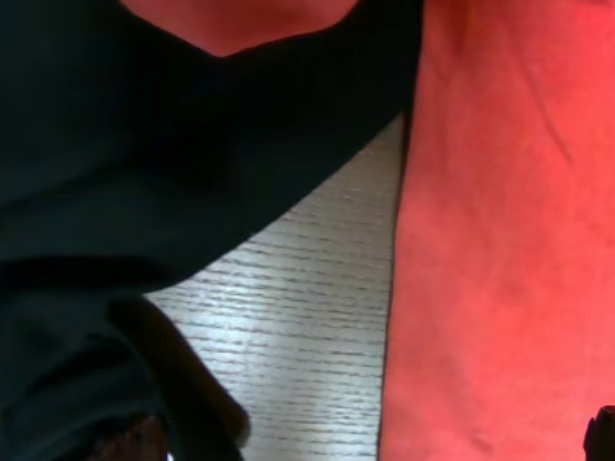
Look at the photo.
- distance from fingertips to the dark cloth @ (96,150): 110 mm
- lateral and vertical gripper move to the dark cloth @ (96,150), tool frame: left 78 mm / up 37 mm
